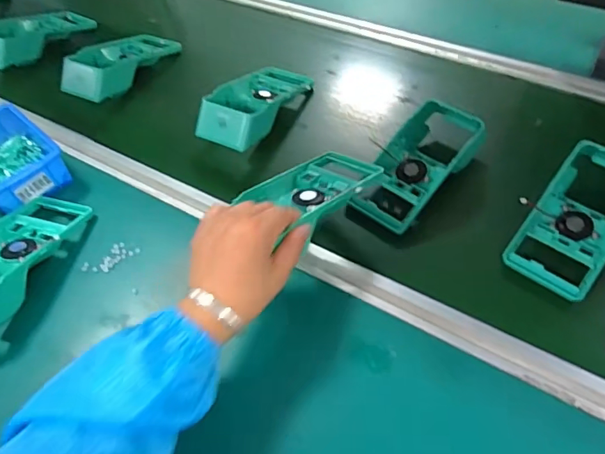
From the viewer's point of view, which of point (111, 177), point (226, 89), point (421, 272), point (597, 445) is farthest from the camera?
point (226, 89)

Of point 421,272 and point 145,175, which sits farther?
point 145,175

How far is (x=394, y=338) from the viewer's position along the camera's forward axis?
439mm

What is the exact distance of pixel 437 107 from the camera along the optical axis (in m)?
0.58

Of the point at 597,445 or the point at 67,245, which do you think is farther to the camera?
the point at 67,245

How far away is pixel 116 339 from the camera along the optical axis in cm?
33.7

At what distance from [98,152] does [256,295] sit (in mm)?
356

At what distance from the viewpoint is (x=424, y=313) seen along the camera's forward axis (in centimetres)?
45.9

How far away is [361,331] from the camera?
444 mm

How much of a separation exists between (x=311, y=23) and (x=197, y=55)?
0.21 m

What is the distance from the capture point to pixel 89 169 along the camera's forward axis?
0.58m

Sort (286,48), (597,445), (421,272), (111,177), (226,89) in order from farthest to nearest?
(286,48), (226,89), (111,177), (421,272), (597,445)

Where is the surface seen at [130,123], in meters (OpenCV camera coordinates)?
(-0.242, -0.146, 0.666)

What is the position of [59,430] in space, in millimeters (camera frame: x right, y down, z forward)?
(-154, 129, 299)

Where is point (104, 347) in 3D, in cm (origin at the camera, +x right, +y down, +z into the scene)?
(-14.0, 8.5, 33.3)

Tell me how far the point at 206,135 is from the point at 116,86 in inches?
7.86

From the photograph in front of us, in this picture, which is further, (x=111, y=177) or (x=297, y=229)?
(x=111, y=177)

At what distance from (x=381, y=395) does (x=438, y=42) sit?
59.4 cm

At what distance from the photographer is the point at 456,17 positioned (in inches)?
31.96

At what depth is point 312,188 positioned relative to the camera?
498 millimetres

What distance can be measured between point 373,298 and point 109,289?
27.4 centimetres

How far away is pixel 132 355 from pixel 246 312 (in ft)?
0.29

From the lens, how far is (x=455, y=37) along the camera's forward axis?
30.74 inches
